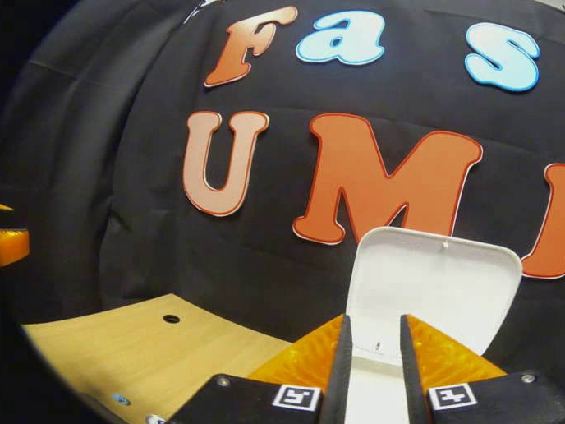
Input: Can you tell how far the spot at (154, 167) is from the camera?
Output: Roughly 71.4 centimeters.
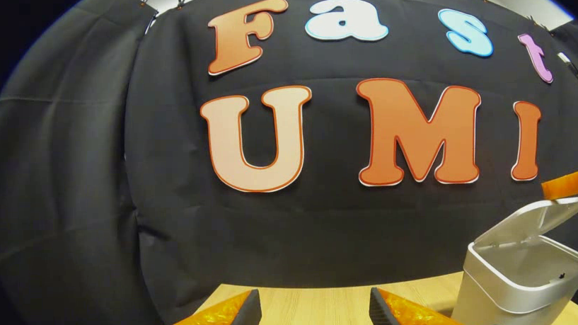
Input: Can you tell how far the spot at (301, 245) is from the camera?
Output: Roughly 58.7 centimeters.
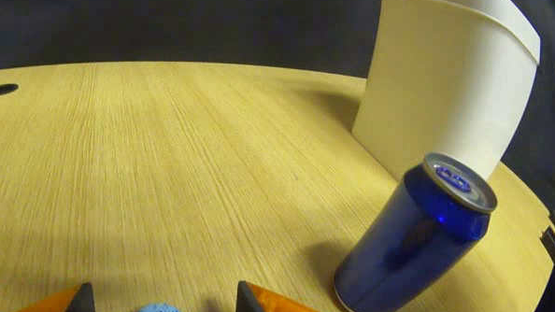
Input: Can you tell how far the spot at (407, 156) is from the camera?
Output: Roughly 34.4 centimeters.
